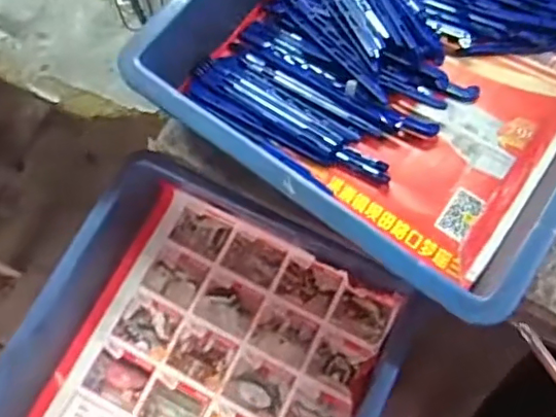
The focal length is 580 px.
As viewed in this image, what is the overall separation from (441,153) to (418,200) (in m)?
0.038

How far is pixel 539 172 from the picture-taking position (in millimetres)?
392

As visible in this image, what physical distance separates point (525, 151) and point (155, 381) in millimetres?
383

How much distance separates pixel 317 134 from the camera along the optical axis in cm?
41.4

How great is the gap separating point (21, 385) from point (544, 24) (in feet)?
1.698

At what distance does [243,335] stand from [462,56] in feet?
1.057

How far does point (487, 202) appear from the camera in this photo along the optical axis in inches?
15.40

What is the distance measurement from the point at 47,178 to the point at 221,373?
772mm

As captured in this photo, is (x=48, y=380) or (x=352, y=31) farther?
(x=48, y=380)

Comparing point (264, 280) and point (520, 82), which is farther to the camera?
point (264, 280)

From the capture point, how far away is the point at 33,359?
21.34 inches

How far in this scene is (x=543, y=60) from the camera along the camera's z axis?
0.419 metres

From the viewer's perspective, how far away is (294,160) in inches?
16.40

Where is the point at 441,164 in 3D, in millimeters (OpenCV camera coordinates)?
(118, -33, 407)

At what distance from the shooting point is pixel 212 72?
1.436 feet

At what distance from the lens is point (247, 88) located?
0.432 meters

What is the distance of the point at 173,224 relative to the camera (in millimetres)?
595

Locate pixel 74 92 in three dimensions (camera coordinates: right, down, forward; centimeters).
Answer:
(-16.0, -9.5, 47.3)

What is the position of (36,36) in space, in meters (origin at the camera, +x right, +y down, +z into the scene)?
(-0.201, -0.147, 0.498)

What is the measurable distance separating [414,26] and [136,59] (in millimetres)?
198
